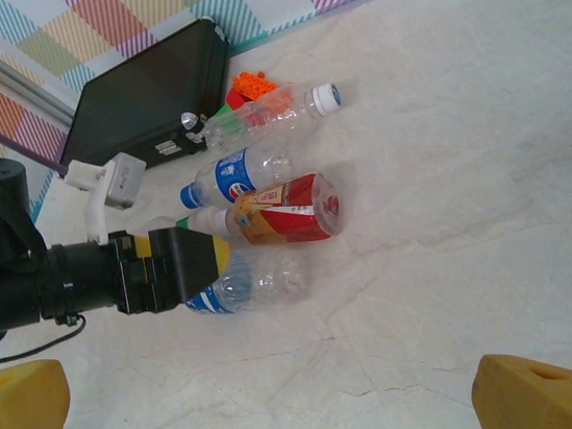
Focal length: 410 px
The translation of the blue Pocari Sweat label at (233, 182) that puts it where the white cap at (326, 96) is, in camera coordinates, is 9.9 centimeters to the right, 8.9 centimeters up and 1.4 centimeters back.
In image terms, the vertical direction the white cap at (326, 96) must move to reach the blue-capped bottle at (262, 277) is down.
